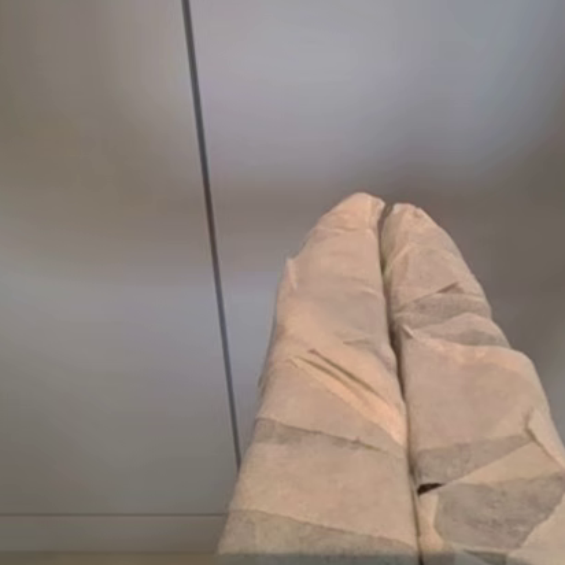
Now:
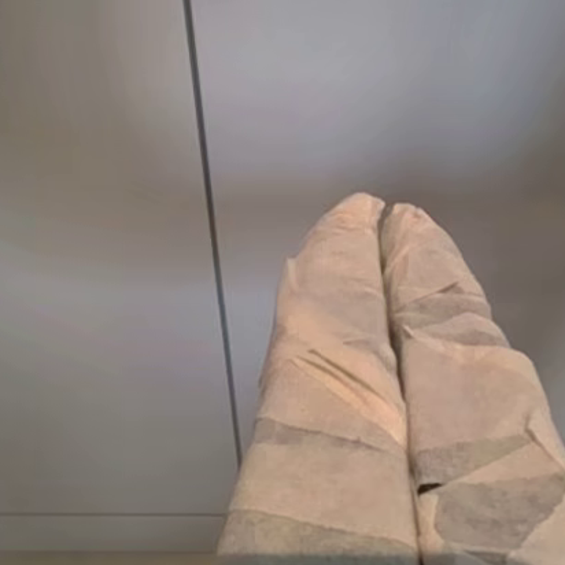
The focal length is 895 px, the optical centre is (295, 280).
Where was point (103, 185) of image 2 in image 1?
[101, 186]
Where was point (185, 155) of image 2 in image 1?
[184, 155]
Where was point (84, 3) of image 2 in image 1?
[82, 3]
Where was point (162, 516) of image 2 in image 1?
[161, 516]
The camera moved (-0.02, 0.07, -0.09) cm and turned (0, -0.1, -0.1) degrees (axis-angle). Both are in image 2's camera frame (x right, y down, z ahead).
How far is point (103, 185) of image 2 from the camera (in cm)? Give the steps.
In image 1: (101, 186)
Lens distortion: small
Corrected for the turn = (101, 186) rotated by (0, 0.1, 0.1) degrees = (103, 186)
Parallax in y = 186 - 185 = 1 px, too small to triangulate
Estimated depth ≈ 61.0 cm
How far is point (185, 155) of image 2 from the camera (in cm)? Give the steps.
In image 1: (184, 155)
Lens distortion: small
Corrected for the turn = (184, 155) rotated by (0, 0.1, 0.1) degrees = (186, 155)
Parallax in x = 186 - 185 = 1 px, too small to triangulate
Estimated depth ≈ 59.1 cm
